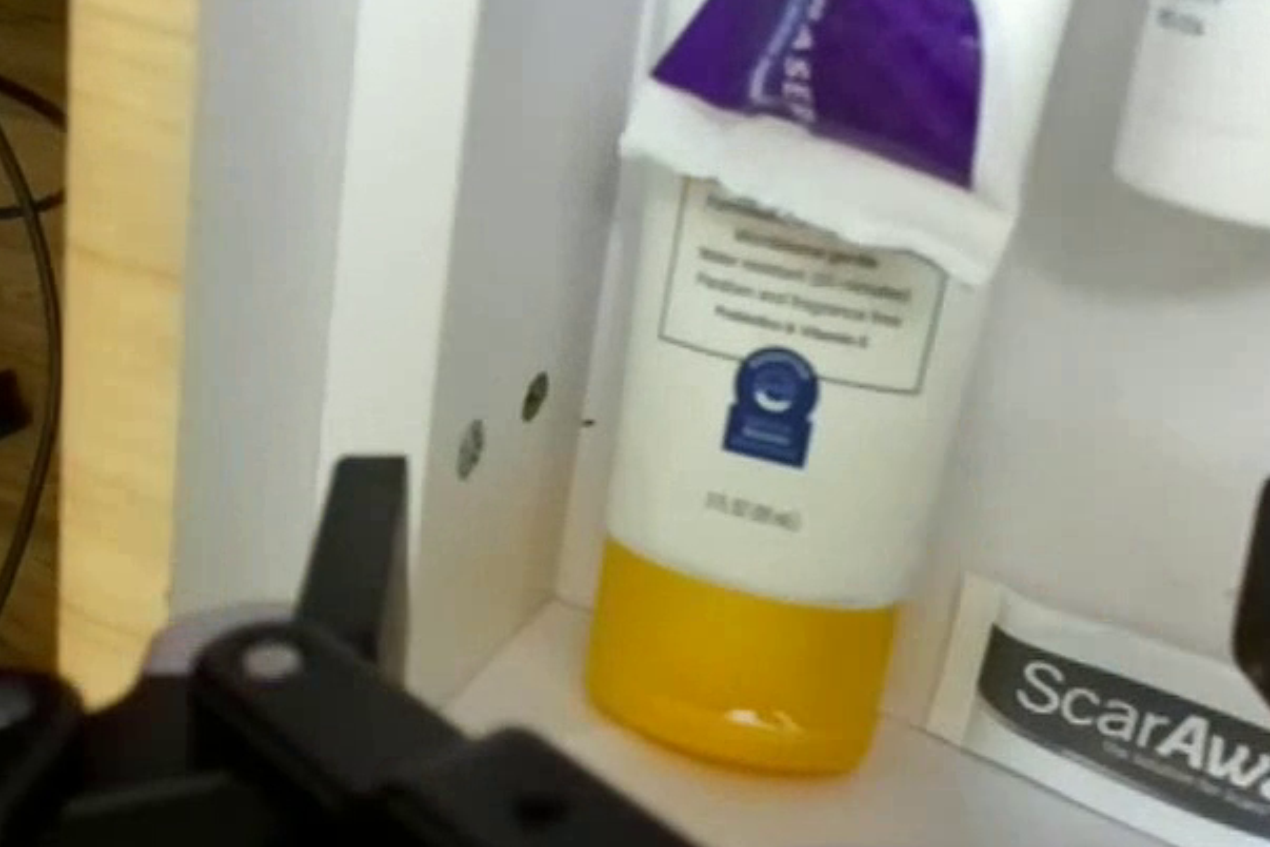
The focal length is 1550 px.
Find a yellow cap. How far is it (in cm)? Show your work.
Location: (738, 675)
Endpoints: (591, 634), (878, 701)
Apparent size = √((878 − 591)² + (701 − 634)²) = 295 px
Physical size ≈ 4.3 cm
Depth = focal length × physical size ÷ apparent size = 1550 × 4.3 ÷ 295 = 22.6 cm
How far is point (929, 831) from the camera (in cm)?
22.4
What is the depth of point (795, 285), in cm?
20.8
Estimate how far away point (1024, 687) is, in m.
0.227
